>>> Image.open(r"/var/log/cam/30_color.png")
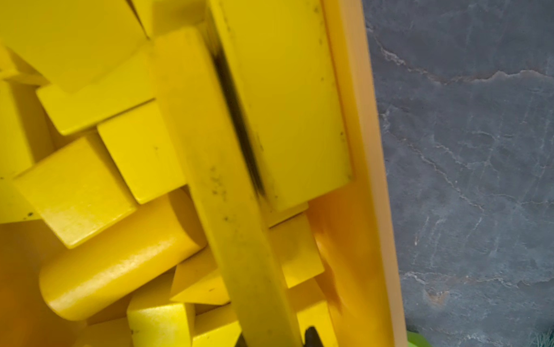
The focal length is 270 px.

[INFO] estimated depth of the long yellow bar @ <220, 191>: 0.067 m
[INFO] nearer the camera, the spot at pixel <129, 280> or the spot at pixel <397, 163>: the spot at pixel <129, 280>
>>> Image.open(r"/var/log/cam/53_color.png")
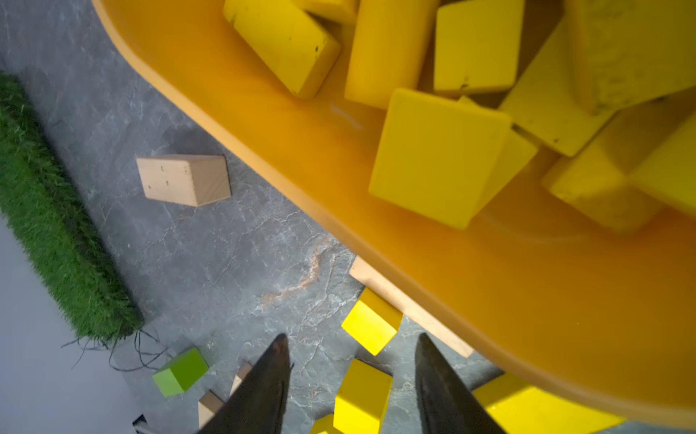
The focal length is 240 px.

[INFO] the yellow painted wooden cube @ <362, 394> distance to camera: 0.157 m
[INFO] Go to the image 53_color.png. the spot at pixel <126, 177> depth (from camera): 0.243 m
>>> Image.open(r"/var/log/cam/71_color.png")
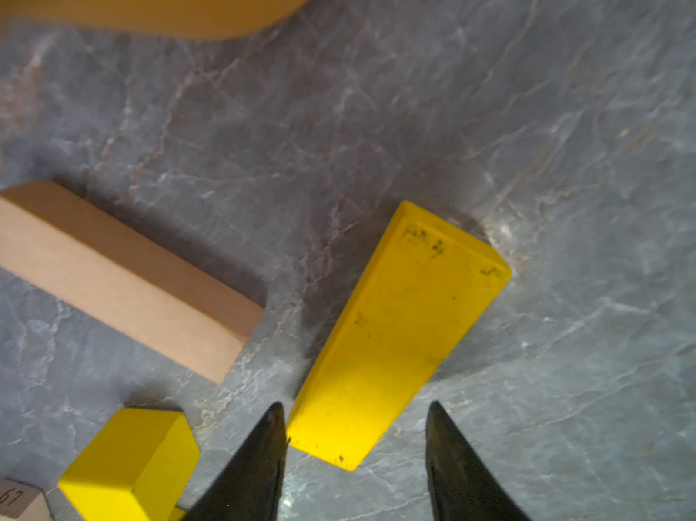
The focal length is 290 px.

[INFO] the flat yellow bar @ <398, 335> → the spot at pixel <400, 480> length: 0.091 m
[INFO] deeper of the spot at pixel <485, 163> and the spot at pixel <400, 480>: the spot at pixel <400, 480>
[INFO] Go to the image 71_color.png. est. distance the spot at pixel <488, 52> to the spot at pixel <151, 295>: 0.104 m
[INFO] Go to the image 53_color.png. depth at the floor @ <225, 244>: 0.207 m
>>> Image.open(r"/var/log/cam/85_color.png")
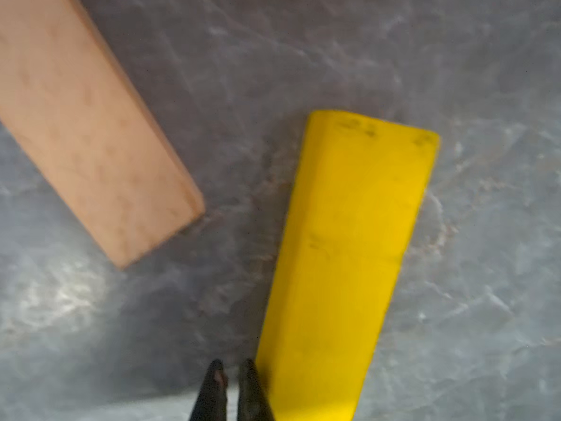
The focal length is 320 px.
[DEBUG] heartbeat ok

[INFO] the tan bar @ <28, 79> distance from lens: 0.055 m
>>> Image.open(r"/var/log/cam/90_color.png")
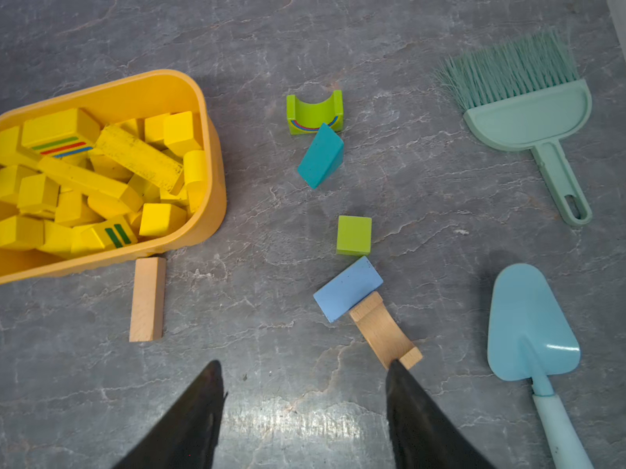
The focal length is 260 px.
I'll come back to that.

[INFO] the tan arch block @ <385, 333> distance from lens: 0.238 m
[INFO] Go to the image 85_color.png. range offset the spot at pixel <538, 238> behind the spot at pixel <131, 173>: 0.060 m
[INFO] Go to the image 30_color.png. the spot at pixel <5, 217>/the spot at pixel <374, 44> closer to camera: the spot at pixel <5, 217>
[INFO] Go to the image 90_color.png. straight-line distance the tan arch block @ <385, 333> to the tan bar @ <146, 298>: 0.231 m
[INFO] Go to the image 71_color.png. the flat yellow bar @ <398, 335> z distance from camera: 0.081 m
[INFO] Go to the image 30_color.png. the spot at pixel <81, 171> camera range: 0.098 m
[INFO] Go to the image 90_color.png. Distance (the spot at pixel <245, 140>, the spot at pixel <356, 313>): 0.212 m
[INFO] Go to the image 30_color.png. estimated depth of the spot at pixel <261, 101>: 0.075 m
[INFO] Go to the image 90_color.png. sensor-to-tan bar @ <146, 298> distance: 0.255 m
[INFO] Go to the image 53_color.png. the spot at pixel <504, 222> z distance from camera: 0.110 m
